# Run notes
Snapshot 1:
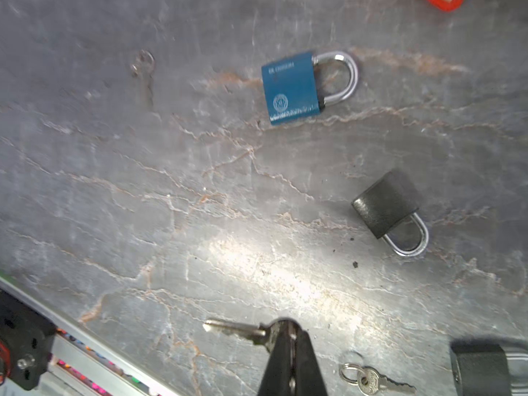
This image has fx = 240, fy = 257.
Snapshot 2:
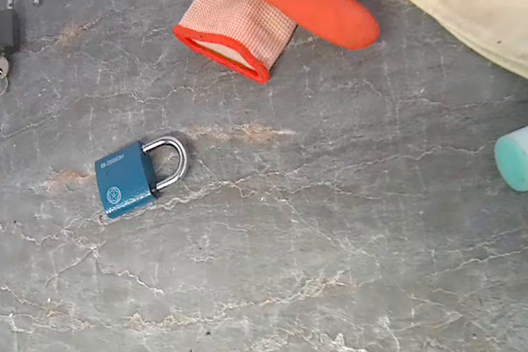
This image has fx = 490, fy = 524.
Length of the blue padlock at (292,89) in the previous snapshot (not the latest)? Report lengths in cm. 6.3 cm
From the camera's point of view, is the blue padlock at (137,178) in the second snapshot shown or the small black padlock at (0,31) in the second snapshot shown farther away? The small black padlock
